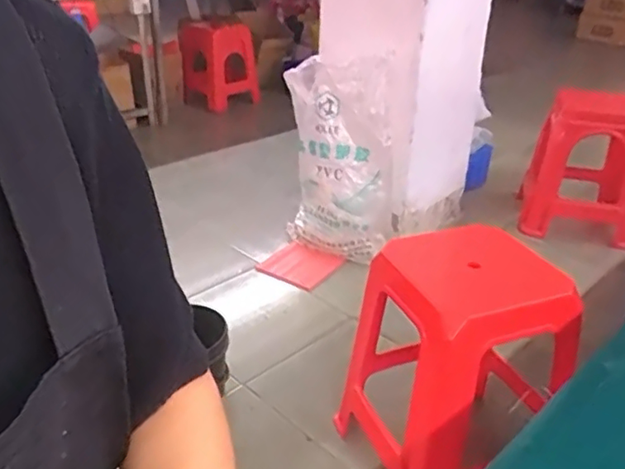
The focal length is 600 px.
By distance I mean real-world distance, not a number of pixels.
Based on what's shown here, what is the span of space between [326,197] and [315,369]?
576 millimetres

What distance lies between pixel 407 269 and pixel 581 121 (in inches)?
48.89

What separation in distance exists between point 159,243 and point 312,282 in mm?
1530

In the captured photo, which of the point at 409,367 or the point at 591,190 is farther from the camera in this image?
the point at 591,190

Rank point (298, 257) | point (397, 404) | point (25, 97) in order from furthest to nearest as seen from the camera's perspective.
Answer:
point (298, 257)
point (397, 404)
point (25, 97)

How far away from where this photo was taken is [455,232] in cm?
107.5

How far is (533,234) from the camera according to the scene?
2.219 meters

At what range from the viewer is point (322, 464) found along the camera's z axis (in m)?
1.238

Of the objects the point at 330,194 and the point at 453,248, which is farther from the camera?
the point at 330,194

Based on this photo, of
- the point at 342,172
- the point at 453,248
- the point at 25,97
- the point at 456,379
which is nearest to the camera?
the point at 25,97

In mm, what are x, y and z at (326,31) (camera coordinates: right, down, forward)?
(44, -614, 1809)

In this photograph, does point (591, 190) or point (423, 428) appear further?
point (591, 190)

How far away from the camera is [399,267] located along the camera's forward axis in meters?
1.025

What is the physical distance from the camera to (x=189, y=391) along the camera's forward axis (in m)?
0.369

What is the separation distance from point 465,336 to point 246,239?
1204 millimetres

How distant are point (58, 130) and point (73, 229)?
0.038 metres

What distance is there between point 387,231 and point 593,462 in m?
1.532

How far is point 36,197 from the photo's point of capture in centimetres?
22.0

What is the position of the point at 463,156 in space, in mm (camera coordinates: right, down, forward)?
(512, -265, 2029)

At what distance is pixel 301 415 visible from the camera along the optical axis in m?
1.371

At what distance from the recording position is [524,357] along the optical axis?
1.503 metres

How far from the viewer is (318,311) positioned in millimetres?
1669

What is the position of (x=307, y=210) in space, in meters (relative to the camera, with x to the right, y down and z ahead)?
(-0.015, -0.078, 1.990)
